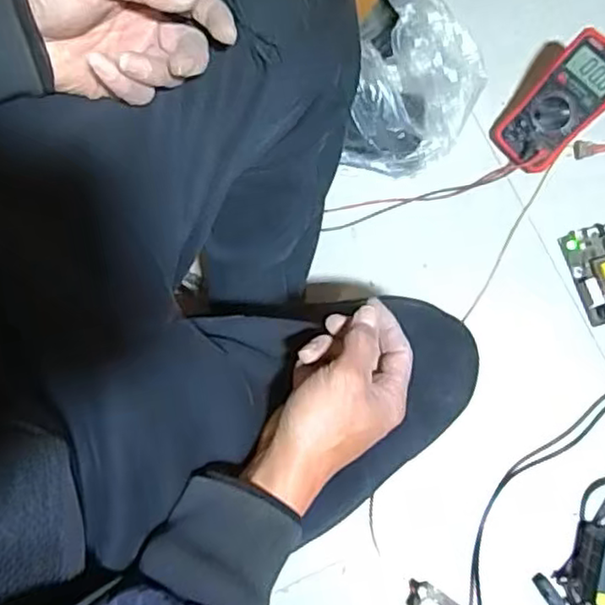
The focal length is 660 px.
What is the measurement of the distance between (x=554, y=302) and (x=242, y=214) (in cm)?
46.5

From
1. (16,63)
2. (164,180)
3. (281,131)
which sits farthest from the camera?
(281,131)

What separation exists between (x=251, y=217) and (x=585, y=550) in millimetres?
553

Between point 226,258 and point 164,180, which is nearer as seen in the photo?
point 164,180

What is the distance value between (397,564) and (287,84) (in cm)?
60.4

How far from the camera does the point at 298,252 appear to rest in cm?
64.7

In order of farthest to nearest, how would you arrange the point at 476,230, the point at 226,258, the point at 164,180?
the point at 476,230 → the point at 226,258 → the point at 164,180

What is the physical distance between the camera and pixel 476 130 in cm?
89.0

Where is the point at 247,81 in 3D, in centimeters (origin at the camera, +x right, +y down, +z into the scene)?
(-4.0, -16.1, 46.9)

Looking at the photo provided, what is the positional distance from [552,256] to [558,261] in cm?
1.0

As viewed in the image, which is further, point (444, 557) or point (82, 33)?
point (444, 557)

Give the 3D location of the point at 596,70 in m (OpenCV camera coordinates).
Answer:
(0.368, -0.290, 0.780)

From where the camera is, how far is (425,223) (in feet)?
2.905

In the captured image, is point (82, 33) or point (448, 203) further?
point (448, 203)

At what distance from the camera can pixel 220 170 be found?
490 mm

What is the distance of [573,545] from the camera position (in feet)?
2.639

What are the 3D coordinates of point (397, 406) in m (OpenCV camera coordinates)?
(0.068, 0.072, 0.467)

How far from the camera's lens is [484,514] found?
83.1 cm

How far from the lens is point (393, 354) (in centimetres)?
49.0

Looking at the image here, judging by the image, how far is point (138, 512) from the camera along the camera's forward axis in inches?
16.96

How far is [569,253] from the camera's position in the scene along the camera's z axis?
0.854 meters

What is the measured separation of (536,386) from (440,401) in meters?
0.317

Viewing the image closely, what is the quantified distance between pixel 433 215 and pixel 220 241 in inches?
14.51
